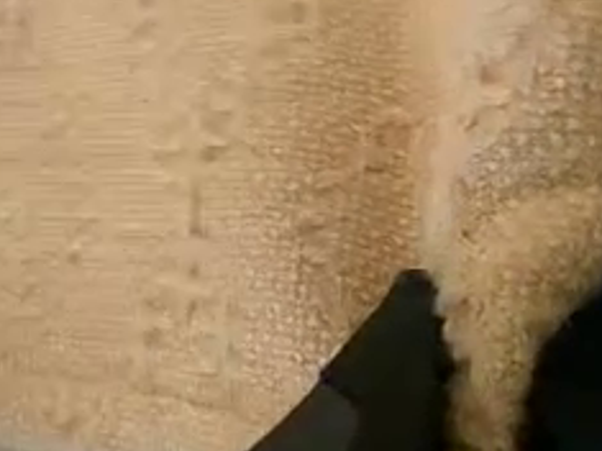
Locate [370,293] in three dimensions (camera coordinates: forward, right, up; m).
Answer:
(0.129, 0.011, -0.010)

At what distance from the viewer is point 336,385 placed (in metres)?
0.074

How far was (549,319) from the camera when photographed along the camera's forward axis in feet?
0.272

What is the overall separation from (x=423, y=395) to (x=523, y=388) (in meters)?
0.010

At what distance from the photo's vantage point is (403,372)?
0.251ft

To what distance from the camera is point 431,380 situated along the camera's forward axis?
0.076 metres

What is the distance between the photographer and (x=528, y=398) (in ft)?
0.242

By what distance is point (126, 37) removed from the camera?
15.3 centimetres

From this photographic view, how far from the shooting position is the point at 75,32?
158 millimetres

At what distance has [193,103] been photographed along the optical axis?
0.479 feet

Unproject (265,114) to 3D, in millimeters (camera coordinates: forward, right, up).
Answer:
(139, -6, 19)

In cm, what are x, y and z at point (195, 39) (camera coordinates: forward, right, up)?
(14.7, -1.8, 3.3)

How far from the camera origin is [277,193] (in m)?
0.137
